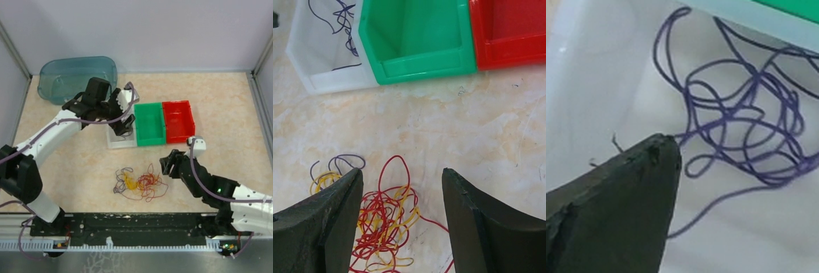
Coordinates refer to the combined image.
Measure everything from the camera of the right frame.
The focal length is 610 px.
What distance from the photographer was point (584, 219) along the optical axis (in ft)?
0.35

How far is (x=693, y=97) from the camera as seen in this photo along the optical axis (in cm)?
32.0

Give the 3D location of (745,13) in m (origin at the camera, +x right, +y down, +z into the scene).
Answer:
(0.024, -0.048, 0.235)

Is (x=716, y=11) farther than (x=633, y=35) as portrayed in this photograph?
No

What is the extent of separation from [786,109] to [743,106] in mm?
22

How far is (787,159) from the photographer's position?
1.007 feet

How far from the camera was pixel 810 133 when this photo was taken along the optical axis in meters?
0.30

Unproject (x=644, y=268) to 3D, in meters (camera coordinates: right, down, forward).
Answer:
(-0.007, 0.027, 0.136)

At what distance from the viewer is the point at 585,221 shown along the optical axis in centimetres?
10.8

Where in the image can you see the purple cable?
(753, 109)

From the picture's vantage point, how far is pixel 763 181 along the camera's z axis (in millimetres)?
309

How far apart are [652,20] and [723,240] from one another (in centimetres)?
11.7

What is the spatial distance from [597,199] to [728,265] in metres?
0.21

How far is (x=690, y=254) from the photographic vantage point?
0.33m

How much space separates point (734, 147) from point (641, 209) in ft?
0.62

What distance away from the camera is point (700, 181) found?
32.4 centimetres
